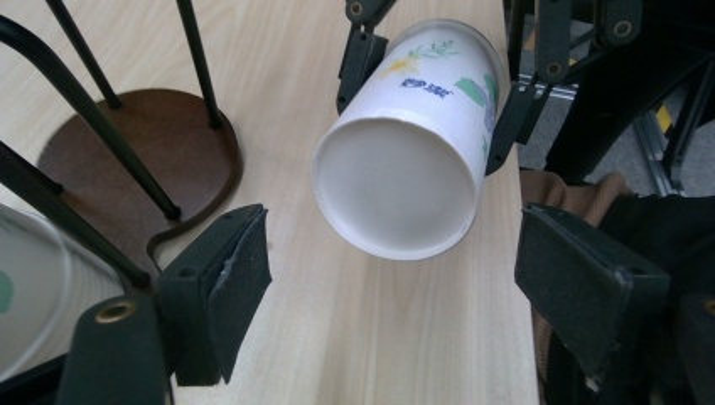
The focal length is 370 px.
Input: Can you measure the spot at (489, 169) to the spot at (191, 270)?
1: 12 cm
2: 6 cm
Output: 1
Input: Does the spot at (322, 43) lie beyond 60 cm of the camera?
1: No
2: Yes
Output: 1
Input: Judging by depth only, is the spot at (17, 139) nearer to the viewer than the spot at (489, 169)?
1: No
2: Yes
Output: 1
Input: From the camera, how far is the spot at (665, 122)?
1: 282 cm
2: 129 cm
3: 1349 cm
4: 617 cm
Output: 2
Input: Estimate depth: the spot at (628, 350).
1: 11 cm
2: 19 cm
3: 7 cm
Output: 3
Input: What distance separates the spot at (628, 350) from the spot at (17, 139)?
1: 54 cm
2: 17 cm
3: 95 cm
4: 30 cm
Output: 4
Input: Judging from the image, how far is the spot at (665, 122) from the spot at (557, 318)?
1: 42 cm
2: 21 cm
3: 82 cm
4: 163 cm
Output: 4
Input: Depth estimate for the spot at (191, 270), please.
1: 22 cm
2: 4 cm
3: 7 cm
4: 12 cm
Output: 3
